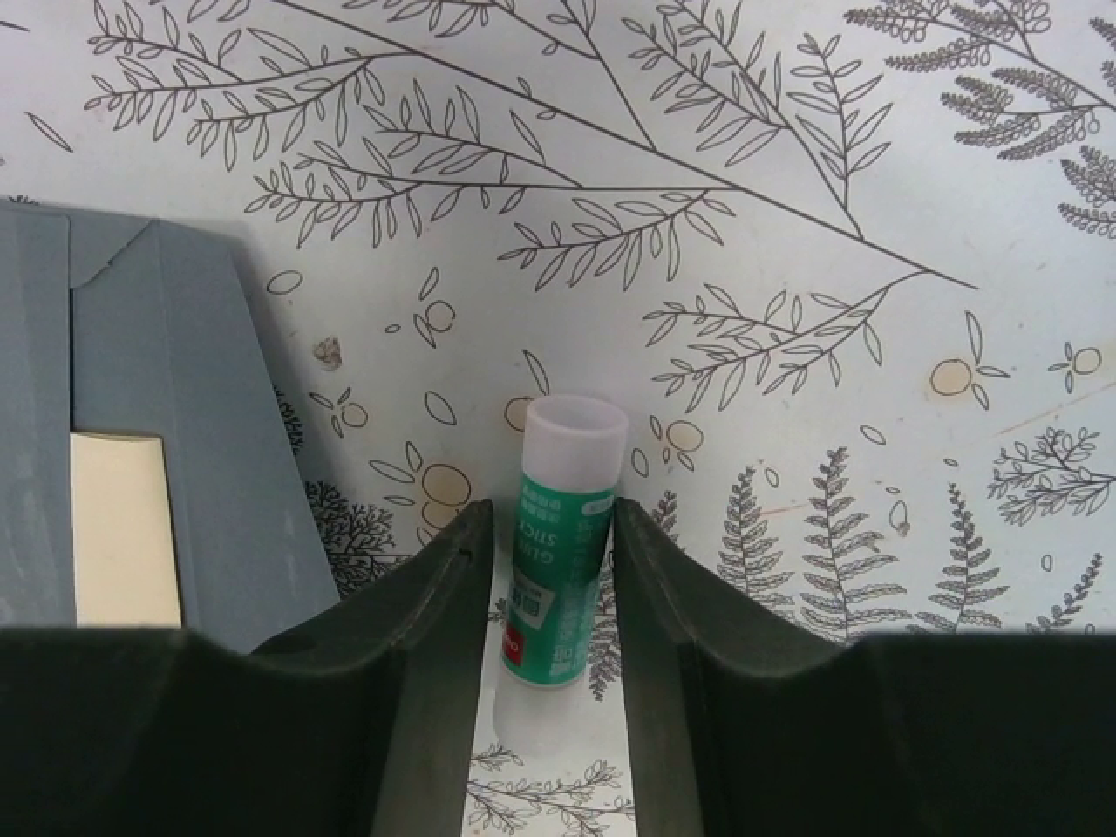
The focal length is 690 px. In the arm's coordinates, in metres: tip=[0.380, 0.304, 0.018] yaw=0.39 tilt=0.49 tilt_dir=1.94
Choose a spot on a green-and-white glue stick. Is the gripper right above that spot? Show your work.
Green-and-white glue stick: at (562, 541)
Spot straight below the gripper: (552, 514)
Gap right in the image: about 0.002 m
Gap up in the image: about 0.000 m
Image right, in the arm's axes = (cos(yaw), sin(yaw)) = (cos(0.39), sin(0.39)) = (0.925, 0.380)
Image up, in the arm's axes = (-sin(yaw), cos(yaw)) = (-0.380, 0.925)
Move = gap right * image right + gap up * image up = 0.002 * (0.925, 0.380) + 0.000 * (-0.380, 0.925) = (0.002, 0.001) m
New position = tip + move = (0.380, 0.304) + (0.002, 0.001) = (0.382, 0.305) m
Length of the move = sqrt(0.002^2 + 0.001^2) = 0.002 m
Lined up (within 0.02 m)? 0.002 < 0.02, so yes
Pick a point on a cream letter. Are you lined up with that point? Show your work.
Cream letter: at (122, 523)
Spot straight below the gripper: (552, 514)
Gap right in the image: about -0.096 m
Gap up in the image: about -0.003 m
Image right, in the arm's axes = (cos(yaw), sin(yaw)) = (cos(0.39), sin(0.39)) = (0.925, 0.380)
Image up, in the arm's axes = (-sin(yaw), cos(yaw)) = (-0.380, 0.925)
Move = gap right * image right + gap up * image up = -0.096 * (0.925, 0.380) + (-0.003) * (-0.380, 0.925) = (-0.088, -0.039) m
New position = tip + move = (0.380, 0.304) + (-0.088, -0.039) = (0.292, 0.265) m
Length of the move = sqrt((-0.088)^2 + (-0.039)^2) = 0.096 m
Lined up (within 0.02 m)? 0.096 >= 0.02, so no
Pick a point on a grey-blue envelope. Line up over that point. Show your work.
Grey-blue envelope: at (175, 384)
Spot straight below the gripper: (552, 514)
Gap right in the image: about -0.078 m
Gap up in the image: about 0.030 m
Image right, in the arm's axes = (cos(yaw), sin(yaw)) = (cos(0.39), sin(0.39)) = (0.925, 0.380)
Image up, in the arm's axes = (-sin(yaw), cos(yaw)) = (-0.380, 0.925)
Move = gap right * image right + gap up * image up = -0.078 * (0.925, 0.380) + 0.030 * (-0.380, 0.925) = (-0.084, -0.002) m
New position = tip + move = (0.380, 0.304) + (-0.084, -0.002) = (0.296, 0.302) m
Length of the move = sqrt((-0.084)^2 + (-0.002)^2) = 0.084 m
Lined up to begin with (within 0.02 m)? 0.084 >= 0.02, so no
